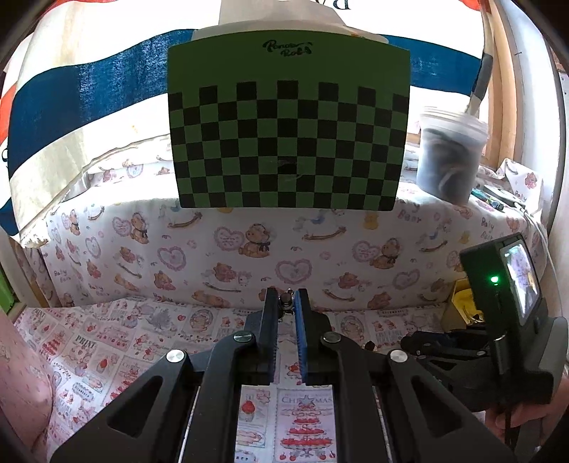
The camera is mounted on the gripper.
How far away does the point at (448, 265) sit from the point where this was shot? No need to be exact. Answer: 0.22 m
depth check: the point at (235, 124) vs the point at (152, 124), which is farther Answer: The point at (152, 124)
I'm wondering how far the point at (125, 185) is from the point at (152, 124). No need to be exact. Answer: 0.13 m
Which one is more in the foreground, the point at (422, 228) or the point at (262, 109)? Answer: The point at (262, 109)
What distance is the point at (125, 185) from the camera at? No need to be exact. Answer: 0.24 m
